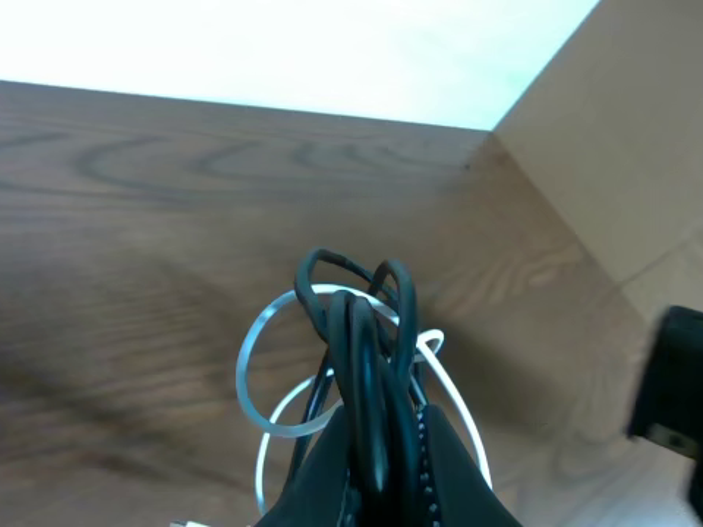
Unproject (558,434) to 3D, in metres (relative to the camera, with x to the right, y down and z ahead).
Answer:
(0.237, 0.195, 0.525)

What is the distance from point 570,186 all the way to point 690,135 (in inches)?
8.42

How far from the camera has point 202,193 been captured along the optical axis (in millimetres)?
480

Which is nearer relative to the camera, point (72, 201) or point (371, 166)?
point (72, 201)

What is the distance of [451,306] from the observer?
1.865ft

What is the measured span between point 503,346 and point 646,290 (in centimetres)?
42.5

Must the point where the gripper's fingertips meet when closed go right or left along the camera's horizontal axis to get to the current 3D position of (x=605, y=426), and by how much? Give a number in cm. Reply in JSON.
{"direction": "right", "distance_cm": 31.7}

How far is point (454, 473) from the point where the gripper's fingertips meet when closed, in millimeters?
31

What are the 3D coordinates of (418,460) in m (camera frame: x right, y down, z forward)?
(0.011, 0.031, 0.074)

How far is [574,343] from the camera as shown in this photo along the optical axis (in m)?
0.665

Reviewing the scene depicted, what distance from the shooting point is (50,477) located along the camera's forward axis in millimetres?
285

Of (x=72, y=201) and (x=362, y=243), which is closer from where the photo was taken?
(x=72, y=201)

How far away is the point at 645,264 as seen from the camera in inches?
31.80

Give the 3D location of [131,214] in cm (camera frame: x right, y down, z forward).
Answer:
(-18.8, -4.2, 42.4)

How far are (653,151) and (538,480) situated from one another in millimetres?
611

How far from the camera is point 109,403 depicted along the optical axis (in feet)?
1.065

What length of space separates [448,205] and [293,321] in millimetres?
369

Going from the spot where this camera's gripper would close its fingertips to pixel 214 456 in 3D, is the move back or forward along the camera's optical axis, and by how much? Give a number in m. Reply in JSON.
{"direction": "forward", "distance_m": 0.241}

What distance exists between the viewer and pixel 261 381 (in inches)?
15.23

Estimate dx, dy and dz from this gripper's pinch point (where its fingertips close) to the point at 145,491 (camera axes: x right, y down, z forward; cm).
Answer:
(-13.3, 10.7, 20.8)

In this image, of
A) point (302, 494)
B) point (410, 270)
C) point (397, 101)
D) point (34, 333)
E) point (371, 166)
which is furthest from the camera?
point (397, 101)

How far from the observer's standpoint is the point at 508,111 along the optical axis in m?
0.957

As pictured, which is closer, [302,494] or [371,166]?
[302,494]

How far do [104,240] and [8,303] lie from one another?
3.30 inches

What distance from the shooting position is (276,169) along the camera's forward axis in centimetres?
56.1

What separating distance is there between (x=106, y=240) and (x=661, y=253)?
2.740 feet

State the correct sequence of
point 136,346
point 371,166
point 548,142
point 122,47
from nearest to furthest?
point 136,346 → point 122,47 → point 371,166 → point 548,142
